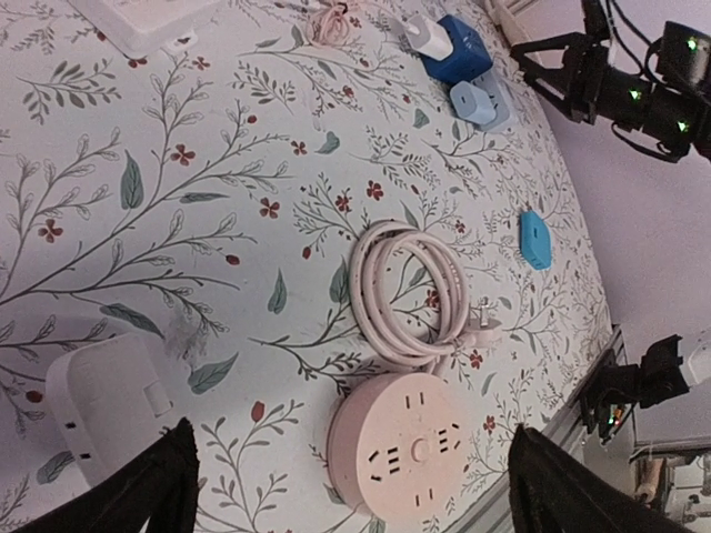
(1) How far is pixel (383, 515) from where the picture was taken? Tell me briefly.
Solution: 0.184 m.
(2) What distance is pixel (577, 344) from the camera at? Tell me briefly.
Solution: 0.465 m, roughly.
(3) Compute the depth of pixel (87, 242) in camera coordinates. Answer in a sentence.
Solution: It's roughly 0.157 m from the lens.
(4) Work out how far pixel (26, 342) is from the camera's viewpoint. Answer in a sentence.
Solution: The camera is 0.127 m from pixel (26, 342).
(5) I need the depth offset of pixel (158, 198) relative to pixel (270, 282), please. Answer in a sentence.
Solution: I'd say -0.030 m.
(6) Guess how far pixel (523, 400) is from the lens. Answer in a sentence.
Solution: The depth is 0.346 m.
